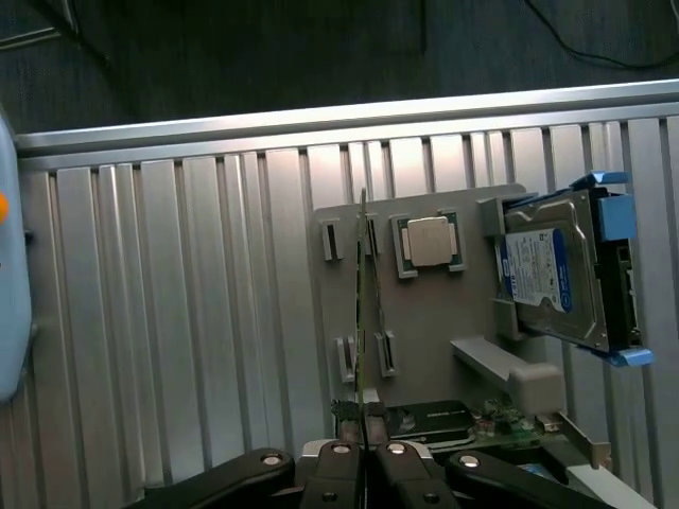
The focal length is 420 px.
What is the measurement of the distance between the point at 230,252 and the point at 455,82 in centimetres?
111.8

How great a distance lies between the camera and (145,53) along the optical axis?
48.50 inches

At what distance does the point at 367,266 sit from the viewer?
1.293 ft

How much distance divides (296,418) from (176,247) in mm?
198

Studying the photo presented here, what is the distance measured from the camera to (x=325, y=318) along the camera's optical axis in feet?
1.303

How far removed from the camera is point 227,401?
1.300 ft

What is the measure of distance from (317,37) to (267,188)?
103.7 centimetres

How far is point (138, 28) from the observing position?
1233 millimetres

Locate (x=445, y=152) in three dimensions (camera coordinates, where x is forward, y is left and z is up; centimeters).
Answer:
(40.6, -10.3, 10.4)

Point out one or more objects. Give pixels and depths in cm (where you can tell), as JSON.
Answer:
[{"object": "ram", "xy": [362, 318]}, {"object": "silver hard drive", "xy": [552, 270], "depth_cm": 30.1}, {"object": "ribbed aluminium table", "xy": [191, 318], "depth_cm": 39.6}, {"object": "square silver processor", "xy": [430, 242], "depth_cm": 38.3}]

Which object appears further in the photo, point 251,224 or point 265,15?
point 265,15

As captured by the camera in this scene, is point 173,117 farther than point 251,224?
Yes

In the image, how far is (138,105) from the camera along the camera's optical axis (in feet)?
4.028

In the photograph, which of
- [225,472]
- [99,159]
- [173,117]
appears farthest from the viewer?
[173,117]

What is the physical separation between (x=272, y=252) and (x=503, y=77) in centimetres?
118.2

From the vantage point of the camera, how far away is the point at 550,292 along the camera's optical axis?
306mm

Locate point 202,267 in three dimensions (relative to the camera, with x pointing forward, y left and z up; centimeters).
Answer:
(39.6, 13.0, -0.8)

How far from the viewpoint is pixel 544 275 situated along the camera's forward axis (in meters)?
0.311
